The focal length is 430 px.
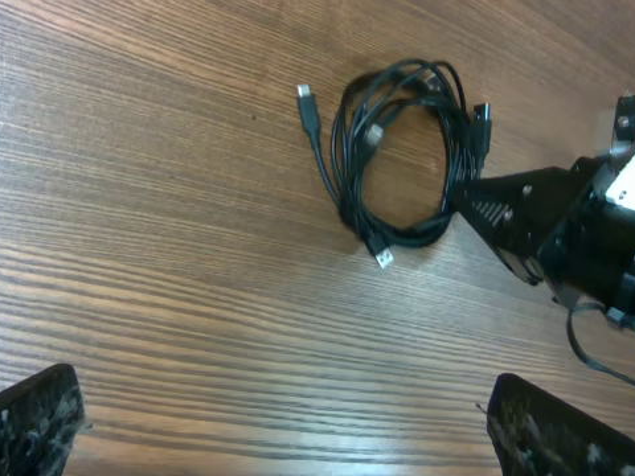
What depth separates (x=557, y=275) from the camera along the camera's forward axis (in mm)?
264

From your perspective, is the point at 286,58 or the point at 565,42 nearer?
the point at 286,58

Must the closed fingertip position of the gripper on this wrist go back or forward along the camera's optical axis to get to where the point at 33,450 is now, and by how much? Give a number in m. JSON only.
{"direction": "back", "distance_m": 0.017}

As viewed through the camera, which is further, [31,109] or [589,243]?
[589,243]

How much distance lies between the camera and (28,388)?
0.244 ft

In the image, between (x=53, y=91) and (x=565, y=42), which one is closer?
(x=53, y=91)

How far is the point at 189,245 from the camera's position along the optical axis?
270 mm

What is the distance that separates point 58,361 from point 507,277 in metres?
0.356

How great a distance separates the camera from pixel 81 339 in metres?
0.250

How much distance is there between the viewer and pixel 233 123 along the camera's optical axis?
0.272 meters

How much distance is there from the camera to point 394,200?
0.331 metres

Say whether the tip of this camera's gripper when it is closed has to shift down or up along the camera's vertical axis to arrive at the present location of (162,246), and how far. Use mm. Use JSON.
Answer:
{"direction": "up", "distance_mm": 29}

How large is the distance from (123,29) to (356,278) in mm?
223

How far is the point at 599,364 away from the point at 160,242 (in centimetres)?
45.9

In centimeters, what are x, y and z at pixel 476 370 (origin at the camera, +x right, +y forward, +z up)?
(14.2, 39.0, -11.9)

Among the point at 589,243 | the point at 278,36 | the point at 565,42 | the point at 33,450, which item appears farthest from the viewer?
the point at 565,42

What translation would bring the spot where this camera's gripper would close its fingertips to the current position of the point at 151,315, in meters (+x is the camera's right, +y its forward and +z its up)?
(-0.099, 0.171, -0.015)

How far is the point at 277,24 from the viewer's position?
27.6cm

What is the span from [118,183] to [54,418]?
191mm

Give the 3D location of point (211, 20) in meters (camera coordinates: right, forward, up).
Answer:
(-0.066, 0.259, 0.134)

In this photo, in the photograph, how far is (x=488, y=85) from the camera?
35.5cm

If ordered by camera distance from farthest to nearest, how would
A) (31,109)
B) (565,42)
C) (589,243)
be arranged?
(565,42) → (589,243) → (31,109)

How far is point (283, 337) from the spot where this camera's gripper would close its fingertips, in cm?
21.6

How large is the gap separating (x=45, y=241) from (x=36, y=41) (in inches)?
4.32

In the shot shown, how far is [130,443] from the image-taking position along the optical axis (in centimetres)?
27.0

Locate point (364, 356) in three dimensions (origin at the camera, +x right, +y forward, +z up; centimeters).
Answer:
(3.6, 33.8, -9.2)

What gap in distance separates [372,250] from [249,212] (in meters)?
0.099
